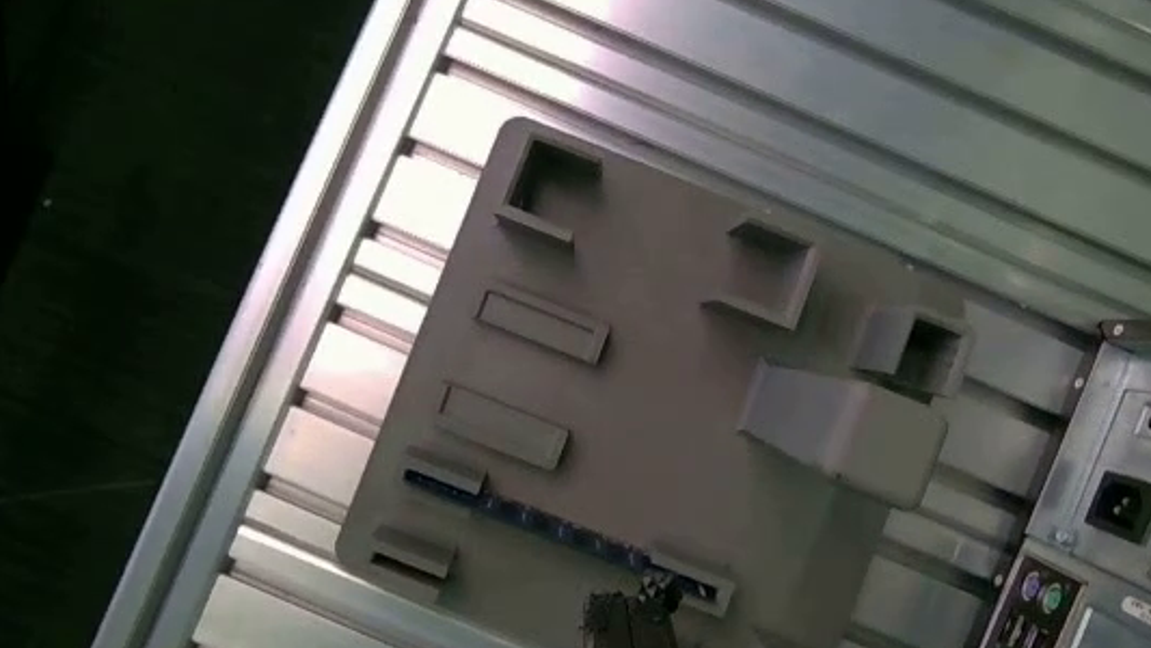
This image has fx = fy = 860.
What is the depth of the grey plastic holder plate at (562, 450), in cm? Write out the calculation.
True size ≈ 21.7 cm
Edge pixels: (420, 333), (887, 515)
Size in pixels = sqrt((887 - 420)^2 + (515 - 333)^2) = 501 px
Depth = focal length * true size / size in pixels = 860 * 21.7 / 501 = 37.2 cm
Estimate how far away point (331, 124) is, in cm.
37.5
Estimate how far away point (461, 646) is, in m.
0.368
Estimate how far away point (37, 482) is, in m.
1.177
